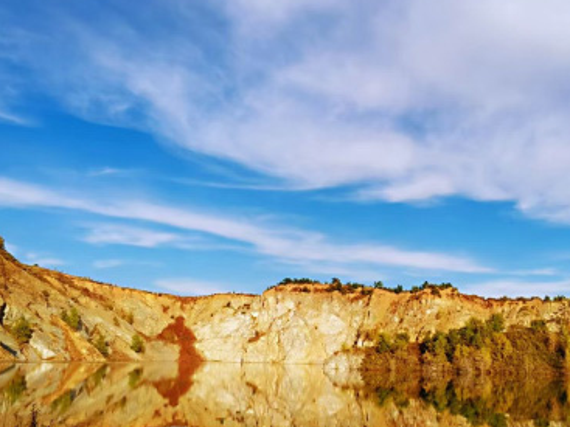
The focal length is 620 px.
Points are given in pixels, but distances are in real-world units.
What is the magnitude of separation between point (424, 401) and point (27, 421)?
97.2ft

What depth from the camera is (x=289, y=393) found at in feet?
156

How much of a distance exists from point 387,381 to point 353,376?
1219cm

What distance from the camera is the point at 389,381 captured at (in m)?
68.7

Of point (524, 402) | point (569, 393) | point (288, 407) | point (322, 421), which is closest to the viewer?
point (322, 421)

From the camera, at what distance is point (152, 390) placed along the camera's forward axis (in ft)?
139

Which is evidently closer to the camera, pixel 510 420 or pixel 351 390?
pixel 510 420

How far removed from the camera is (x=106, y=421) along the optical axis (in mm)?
25406

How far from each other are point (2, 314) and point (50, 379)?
3159cm

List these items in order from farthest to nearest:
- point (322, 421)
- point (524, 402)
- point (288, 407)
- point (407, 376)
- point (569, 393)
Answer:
point (407, 376)
point (569, 393)
point (524, 402)
point (288, 407)
point (322, 421)

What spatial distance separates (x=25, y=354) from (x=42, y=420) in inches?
1892

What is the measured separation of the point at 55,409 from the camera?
87.6ft

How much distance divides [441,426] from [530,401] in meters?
20.5

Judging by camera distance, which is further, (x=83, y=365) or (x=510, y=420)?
(x=83, y=365)

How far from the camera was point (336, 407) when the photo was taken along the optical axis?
37.1 meters

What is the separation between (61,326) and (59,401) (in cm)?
5102

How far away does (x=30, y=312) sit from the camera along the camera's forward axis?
73798 mm

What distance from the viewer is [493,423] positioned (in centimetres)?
3187

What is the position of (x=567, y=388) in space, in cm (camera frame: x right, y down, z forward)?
(2844, 1781, 6457)

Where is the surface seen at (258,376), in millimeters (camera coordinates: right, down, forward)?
(-3082, 18662, 70248)

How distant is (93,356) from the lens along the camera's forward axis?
251 ft

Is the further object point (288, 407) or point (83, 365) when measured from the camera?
point (83, 365)

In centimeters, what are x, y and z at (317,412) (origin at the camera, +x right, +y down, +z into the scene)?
(178, 1110, 3449)
